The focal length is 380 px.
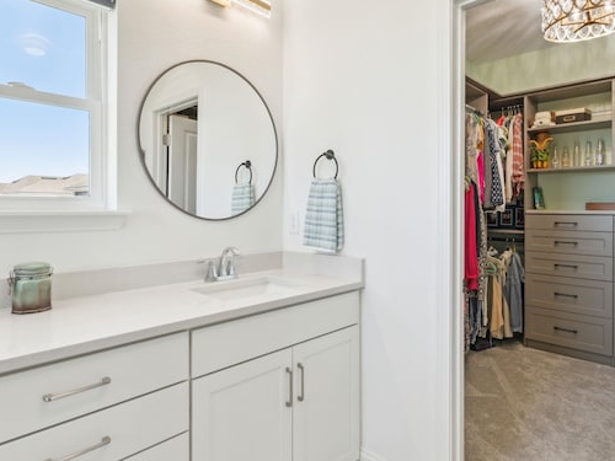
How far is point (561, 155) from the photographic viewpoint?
352cm

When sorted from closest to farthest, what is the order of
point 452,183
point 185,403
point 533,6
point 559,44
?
point 185,403
point 452,183
point 533,6
point 559,44

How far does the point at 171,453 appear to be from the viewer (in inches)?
46.3

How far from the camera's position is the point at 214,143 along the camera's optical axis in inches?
76.4

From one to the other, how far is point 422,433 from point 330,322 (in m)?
0.60

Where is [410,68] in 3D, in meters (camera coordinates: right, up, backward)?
(0.44, 0.70, -1.64)

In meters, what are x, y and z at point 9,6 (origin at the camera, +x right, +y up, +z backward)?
(-1.09, 0.82, -1.39)

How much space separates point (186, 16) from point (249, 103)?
0.50m

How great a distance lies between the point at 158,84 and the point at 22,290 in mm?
1004

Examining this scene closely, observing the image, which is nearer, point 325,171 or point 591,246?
point 325,171

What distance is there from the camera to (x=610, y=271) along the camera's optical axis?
3009mm

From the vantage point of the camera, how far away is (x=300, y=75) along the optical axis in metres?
2.13

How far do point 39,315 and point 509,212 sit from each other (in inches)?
155

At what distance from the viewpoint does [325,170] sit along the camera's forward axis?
201 centimetres

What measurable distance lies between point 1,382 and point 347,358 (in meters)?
1.27

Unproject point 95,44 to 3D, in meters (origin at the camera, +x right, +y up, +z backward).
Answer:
(-0.89, 0.78, -1.59)

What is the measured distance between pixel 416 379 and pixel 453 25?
1.47 m

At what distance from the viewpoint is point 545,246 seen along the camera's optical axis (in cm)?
333

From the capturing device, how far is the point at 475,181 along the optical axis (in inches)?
102

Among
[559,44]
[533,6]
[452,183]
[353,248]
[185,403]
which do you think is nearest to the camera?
[185,403]

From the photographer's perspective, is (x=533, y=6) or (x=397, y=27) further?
(x=533, y=6)

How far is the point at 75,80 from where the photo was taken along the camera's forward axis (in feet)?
5.04
